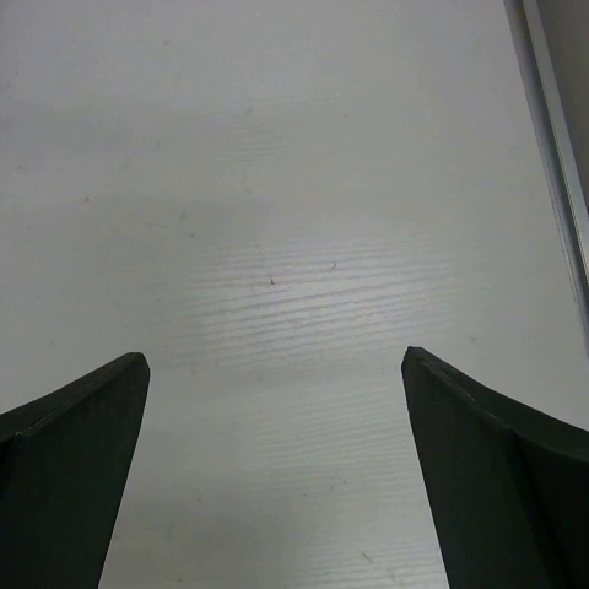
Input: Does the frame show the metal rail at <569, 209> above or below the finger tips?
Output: above
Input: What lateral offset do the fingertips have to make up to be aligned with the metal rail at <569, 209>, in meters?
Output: right: 0.191 meters
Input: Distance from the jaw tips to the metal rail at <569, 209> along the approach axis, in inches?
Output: 6.6 inches
